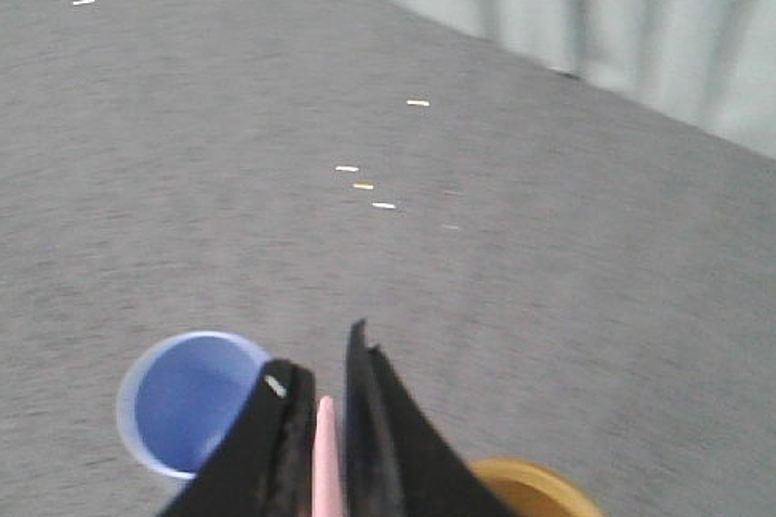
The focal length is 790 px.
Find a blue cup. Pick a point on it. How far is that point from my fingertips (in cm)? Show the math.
Where the fingertips would meet: pixel (332, 417), depth ~ 11.7 cm
Blue cup: pixel (186, 388), depth ~ 43.6 cm
Ahead = object depth - fingertip depth = 43.6 - 11.7 = 31.9 cm
Right of the fingertips ~ -7.2 cm
Down from the fingertips ~ 7.2 cm
Total distance = sqrt(ahead**2 + right**2 + down**2) = sqrt(31.9**2 + (-7.2)**2 + 7.2**2) = 33.5 cm
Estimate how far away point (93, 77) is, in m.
0.714
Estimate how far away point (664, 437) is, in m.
0.484
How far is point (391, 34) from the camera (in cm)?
73.2
